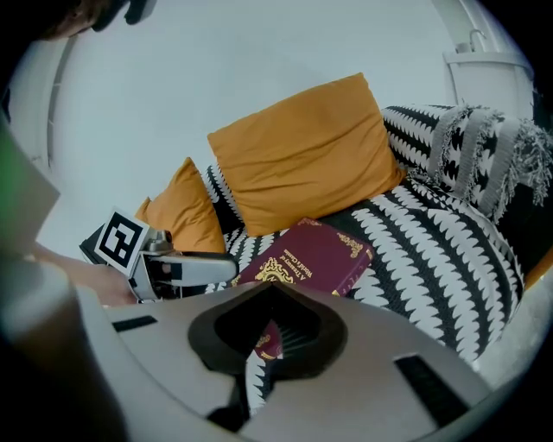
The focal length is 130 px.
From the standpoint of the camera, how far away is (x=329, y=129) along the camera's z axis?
0.268m

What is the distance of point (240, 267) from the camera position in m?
0.343

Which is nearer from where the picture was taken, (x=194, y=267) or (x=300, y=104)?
(x=194, y=267)

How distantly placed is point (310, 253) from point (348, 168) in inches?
8.91

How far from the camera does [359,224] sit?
256 millimetres

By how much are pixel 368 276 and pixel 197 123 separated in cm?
74.7

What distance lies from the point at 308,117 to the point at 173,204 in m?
0.469

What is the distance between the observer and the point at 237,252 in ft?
1.348

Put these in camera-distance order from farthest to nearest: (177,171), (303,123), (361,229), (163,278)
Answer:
(177,171) > (303,123) > (361,229) > (163,278)

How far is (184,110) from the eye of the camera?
395 millimetres

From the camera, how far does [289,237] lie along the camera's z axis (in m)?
0.264

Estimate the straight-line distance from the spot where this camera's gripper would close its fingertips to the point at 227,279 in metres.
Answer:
0.077

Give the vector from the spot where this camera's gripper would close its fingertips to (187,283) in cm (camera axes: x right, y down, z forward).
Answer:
(-10.0, 2.7, 2.7)

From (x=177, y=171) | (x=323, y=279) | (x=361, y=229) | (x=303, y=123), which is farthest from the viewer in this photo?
(x=177, y=171)

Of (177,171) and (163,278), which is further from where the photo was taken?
(177,171)

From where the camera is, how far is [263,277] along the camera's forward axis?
22.3 centimetres

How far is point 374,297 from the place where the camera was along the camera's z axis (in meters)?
0.146

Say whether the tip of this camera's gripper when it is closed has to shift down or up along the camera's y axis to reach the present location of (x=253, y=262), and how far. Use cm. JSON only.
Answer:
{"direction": "down", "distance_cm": 3.7}

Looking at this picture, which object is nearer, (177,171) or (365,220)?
(365,220)

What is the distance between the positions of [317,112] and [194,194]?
0.422 meters

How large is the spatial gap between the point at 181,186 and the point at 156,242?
0.280 meters

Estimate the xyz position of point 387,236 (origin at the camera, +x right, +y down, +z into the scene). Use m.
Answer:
(0.213, 0.033, 0.200)

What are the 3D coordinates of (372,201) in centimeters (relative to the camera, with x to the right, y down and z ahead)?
(24.3, -4.3, 27.7)

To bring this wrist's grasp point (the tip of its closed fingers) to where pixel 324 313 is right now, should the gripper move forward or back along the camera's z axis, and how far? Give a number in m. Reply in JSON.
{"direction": "back", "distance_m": 0.050}

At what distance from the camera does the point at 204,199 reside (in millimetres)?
398

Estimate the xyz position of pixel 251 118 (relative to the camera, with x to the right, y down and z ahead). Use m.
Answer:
(-0.067, -0.282, 0.311)

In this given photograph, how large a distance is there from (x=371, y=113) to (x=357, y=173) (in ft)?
0.593
